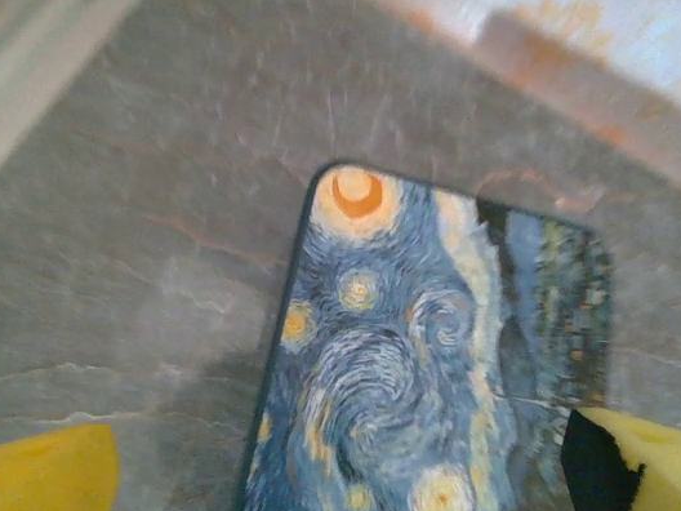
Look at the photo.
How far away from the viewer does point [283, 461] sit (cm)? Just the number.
16.6

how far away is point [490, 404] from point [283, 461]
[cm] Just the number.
7.7

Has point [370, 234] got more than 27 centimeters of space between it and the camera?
No.

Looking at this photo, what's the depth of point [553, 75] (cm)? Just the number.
30.1

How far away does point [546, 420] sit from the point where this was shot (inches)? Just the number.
7.4

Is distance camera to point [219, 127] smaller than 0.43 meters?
Yes.

